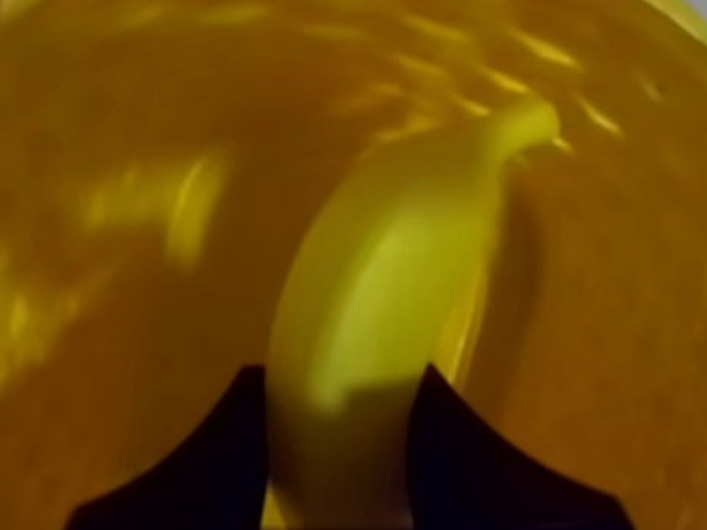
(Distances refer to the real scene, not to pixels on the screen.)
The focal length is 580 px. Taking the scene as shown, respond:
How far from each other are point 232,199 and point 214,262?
2.0 cm

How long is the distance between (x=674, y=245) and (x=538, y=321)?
0.192 feet

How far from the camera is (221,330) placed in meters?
0.180

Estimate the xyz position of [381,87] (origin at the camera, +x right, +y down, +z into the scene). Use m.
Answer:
(0.009, -0.053, 0.166)

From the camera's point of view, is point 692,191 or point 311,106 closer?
point 692,191

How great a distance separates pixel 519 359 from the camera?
0.598ft

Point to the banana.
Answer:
[393, 273]

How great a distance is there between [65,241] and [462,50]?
117mm

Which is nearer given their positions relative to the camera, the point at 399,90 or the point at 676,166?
the point at 676,166

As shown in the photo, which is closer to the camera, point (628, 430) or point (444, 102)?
point (628, 430)

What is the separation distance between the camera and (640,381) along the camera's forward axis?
14.0 centimetres

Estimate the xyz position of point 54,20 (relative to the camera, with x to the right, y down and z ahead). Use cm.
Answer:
(-6.1, -5.1, 10.0)

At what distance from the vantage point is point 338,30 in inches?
5.58

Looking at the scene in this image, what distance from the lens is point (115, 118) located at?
137 mm

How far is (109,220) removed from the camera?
0.513 ft

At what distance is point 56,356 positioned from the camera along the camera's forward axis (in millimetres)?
148

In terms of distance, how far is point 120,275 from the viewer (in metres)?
0.164

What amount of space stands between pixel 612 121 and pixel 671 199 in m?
0.024
